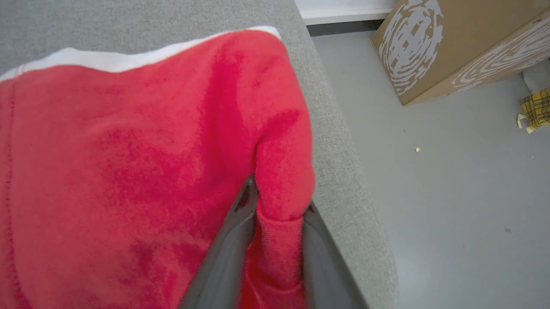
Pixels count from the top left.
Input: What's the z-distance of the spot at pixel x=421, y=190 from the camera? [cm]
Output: around 50.5 centimeters
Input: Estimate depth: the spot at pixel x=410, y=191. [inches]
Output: around 19.8 inches
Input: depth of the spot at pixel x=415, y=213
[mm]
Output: around 488 millimeters
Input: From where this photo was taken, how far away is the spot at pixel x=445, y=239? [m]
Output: around 0.477 meters
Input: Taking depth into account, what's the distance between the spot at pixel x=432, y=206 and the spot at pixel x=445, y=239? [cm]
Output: around 7.8 centimeters
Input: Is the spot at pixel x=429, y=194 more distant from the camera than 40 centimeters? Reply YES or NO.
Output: YES
